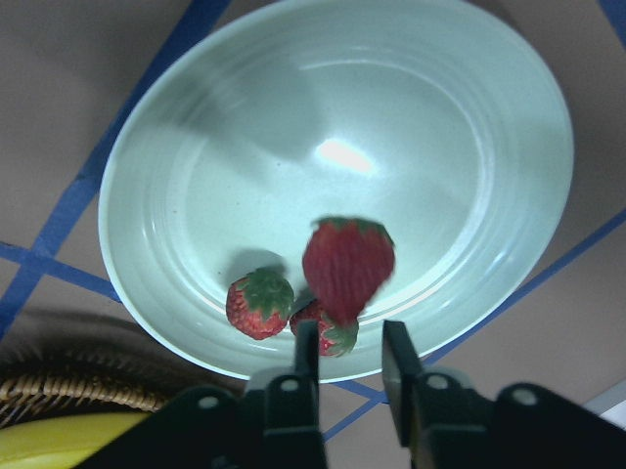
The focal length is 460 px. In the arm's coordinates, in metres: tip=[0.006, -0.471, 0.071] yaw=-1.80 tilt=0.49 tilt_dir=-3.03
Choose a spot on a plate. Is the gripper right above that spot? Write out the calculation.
Plate: at (409, 114)
Spot straight below the gripper: (324, 240)
Error right in the image ≈ 0.036 m
Error up in the image ≈ 0.053 m
Image right, in the arm's axes = (cos(yaw), sin(yaw)) = (cos(-1.80), sin(-1.80)) = (-0.227, -0.974)
Image up, in the arm's axes = (-sin(yaw), cos(yaw)) = (0.974, -0.227)
Move = error right × image right + error up × image up = 0.036 × (-0.227, -0.974) + 0.053 × (0.974, -0.227) = (0.043, -0.047) m
New position = tip + move = (0.006, -0.471) + (0.043, -0.047) = (0.049, -0.518) m
Length of the move = √(0.043² + (-0.047)²) = 0.064 m
Lined up (within 0.02 m)? 0.064 ≥ 0.02, so no
